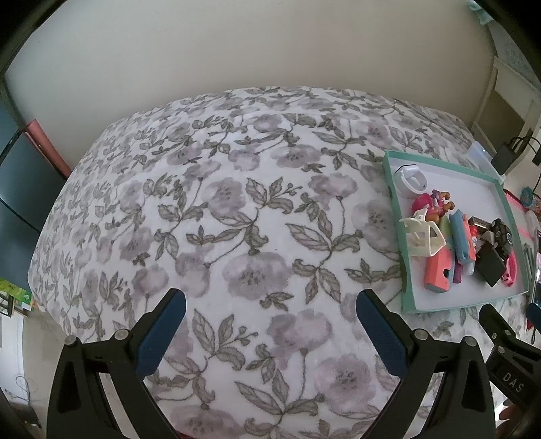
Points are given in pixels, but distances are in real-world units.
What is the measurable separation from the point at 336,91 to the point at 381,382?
0.574 m

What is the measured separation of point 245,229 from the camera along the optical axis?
26.4 centimetres

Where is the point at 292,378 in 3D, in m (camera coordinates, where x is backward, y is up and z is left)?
(-0.175, -0.151, -0.023)

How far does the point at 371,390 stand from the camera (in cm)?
15.3

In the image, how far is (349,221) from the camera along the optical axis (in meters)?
0.249

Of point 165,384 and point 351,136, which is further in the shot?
point 351,136

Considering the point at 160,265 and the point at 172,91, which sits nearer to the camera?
the point at 160,265

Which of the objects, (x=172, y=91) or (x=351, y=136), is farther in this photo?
(x=172, y=91)

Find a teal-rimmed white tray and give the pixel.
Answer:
(396, 216)

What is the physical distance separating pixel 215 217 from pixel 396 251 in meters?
0.241

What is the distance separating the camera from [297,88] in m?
0.431

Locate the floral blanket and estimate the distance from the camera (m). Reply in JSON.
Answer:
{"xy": [220, 209], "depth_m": 0.284}

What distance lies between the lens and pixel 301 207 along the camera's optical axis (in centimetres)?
26.8

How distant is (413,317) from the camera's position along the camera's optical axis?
18.1 cm

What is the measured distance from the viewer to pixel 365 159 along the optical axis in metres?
0.293

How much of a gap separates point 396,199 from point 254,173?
0.207 metres

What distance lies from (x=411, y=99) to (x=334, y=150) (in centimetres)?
39.0

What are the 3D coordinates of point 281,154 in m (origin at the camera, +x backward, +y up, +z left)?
(-0.319, 0.126, -0.019)

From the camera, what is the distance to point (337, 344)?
0.185 m
